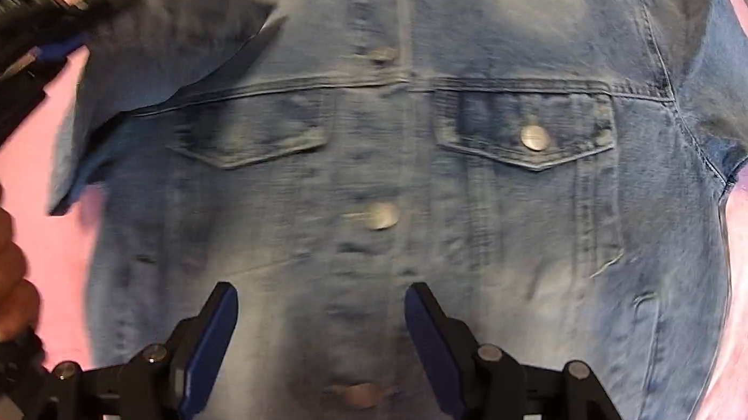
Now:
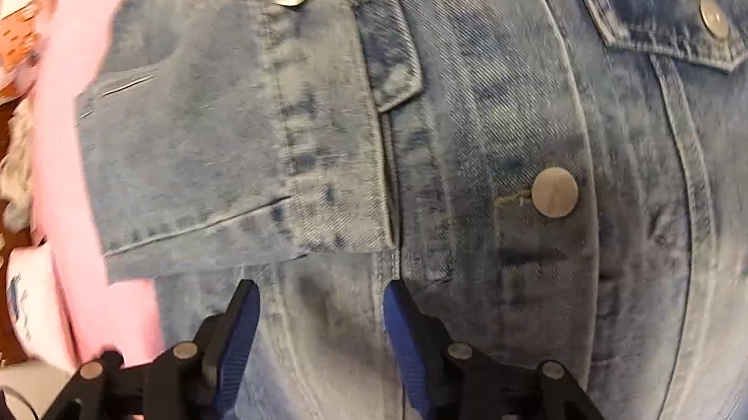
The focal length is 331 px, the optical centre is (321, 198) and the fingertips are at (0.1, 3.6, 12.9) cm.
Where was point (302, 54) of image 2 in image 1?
[261, 105]
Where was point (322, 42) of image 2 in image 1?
[274, 102]
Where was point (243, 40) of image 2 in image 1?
[225, 87]
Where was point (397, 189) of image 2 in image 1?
[289, 197]
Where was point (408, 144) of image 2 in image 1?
[303, 174]
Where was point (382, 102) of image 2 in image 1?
[294, 146]
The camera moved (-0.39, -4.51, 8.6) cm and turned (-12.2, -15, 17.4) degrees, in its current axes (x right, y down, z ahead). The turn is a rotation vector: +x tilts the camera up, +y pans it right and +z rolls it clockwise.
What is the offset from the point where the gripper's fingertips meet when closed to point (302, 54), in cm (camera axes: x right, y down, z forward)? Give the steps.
In image 1: (261, 105)
Lens distortion: too large to triangulate
Depth by eye ≈ 12.7 cm
Right of the camera ≈ -0.8 cm
Down from the camera ≈ -5.9 cm
From the fingertips = (right, down, depth) − fingertips = (-0.8, -5.9, 12.7) − (0.1, 3.6, 12.9) = (-0.9, -9.5, -0.2) cm
Is that point where the fingertips would close? no
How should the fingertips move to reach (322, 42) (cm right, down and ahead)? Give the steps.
In image 1: (274, 102)
Lens distortion: too large to triangulate
Depth by eye ≈ 12.1 cm
Right of the camera ≈ 0.0 cm
Down from the camera ≈ -6.2 cm
From the fingertips = (right, down, depth) − fingertips = (0.0, -6.2, 12.1) − (0.1, 3.6, 12.9) = (-0.1, -9.8, -0.8) cm
Is that point where the fingertips would close? no
